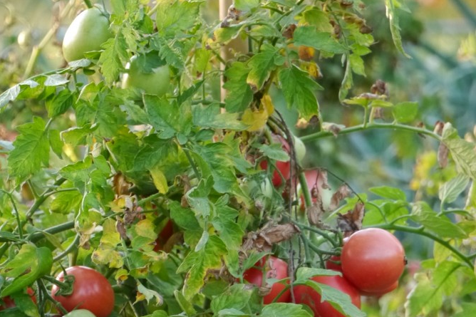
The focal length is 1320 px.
Input: How wide do my fingers need to spread to hold the brown dried leaf at pixel 267,238, in inches?
Output: approximately 0.8 in
Input: Find the depth of the brown dried leaf at pixel 267,238. Answer in inches.
Output: approximately 45.6 in
